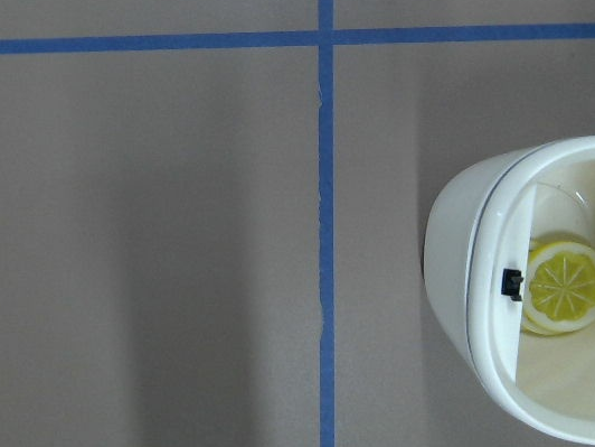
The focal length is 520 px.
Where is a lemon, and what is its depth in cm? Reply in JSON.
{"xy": [568, 285], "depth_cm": 33.6}
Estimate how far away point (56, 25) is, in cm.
36.0
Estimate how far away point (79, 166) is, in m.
0.36
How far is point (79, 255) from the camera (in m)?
0.37
